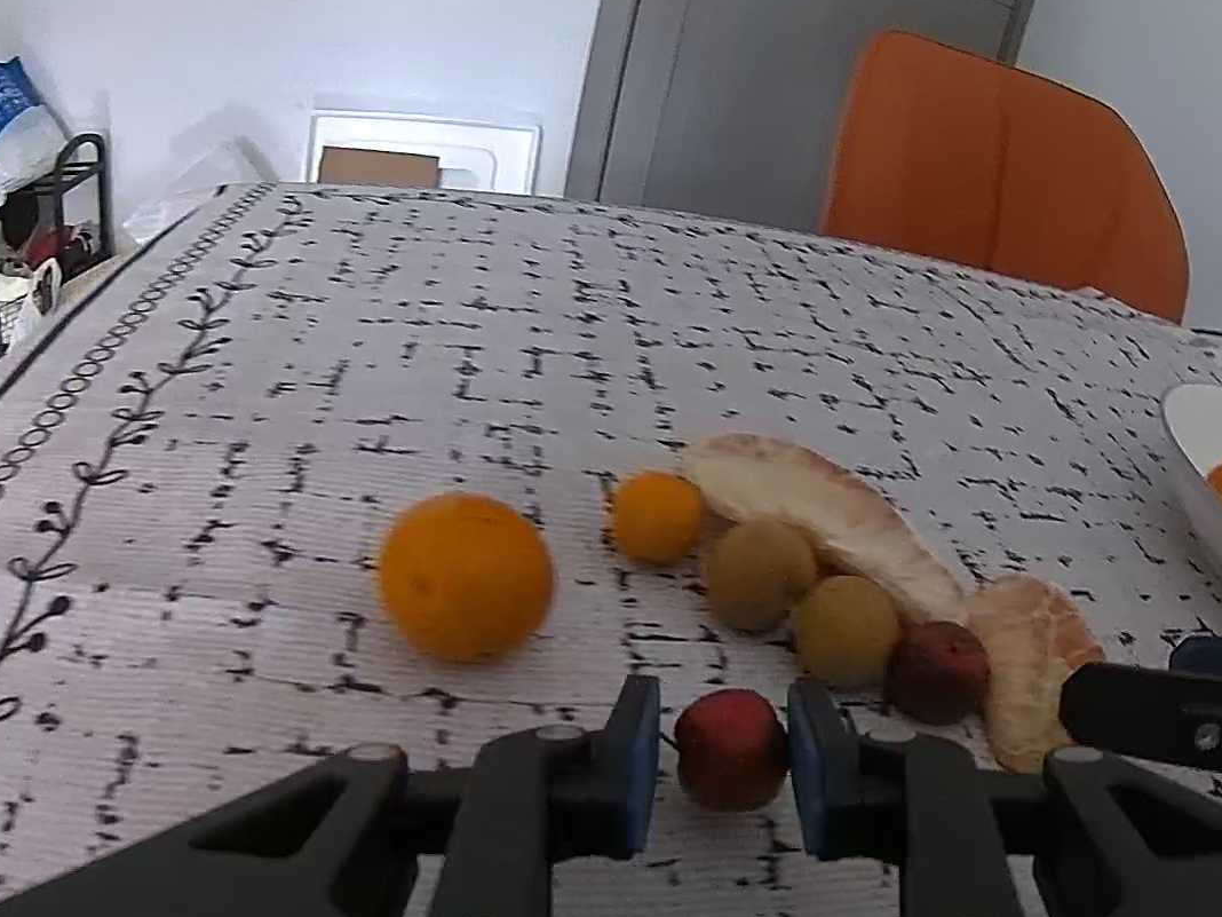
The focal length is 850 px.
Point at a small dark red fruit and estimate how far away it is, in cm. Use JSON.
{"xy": [734, 741], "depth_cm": 12.9}
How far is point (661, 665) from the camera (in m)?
0.197
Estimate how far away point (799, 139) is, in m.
1.641
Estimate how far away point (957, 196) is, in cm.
78.6
